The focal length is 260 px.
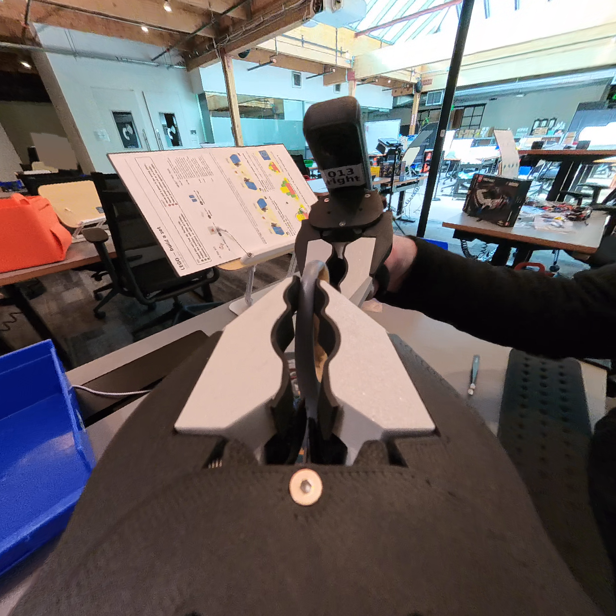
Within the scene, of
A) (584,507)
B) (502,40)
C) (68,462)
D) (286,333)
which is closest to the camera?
(286,333)

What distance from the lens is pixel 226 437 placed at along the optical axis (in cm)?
6.2

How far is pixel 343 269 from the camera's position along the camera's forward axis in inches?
9.79

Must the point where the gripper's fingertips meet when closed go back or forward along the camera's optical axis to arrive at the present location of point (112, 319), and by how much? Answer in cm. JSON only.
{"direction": "forward", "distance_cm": 192.4}

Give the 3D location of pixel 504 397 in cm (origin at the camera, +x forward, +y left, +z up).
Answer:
(42.5, -32.4, -14.8)

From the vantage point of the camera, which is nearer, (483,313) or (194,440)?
(194,440)

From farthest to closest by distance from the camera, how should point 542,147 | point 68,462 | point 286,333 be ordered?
point 542,147, point 68,462, point 286,333

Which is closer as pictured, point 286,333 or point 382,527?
point 382,527

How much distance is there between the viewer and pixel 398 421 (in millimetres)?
65

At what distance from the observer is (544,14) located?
4007 mm

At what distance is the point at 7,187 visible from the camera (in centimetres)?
310.7

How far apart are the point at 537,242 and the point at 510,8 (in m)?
5.89

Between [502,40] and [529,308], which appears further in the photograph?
[502,40]

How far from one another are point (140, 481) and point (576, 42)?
7.29 meters

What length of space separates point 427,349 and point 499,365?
127 mm

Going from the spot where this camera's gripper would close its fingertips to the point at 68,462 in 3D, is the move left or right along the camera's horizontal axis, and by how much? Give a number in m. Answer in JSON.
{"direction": "left", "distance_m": 0.340}

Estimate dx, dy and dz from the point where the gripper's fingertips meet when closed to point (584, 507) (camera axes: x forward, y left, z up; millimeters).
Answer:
(135, -307, -236)

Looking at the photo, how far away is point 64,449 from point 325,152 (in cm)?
53.1

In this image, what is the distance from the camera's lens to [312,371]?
4.87 inches

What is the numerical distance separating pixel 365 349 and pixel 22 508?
49.7cm

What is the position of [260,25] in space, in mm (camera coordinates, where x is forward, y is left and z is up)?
(4835, 879, 5291)

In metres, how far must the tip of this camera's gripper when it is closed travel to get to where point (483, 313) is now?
0.29

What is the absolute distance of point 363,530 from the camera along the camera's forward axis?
0.143ft

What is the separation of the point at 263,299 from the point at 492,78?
7437mm

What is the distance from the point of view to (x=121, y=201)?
3.722 ft

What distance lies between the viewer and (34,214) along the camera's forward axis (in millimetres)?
1147

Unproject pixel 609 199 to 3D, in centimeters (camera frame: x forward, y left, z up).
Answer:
(218.3, -254.6, 91.5)
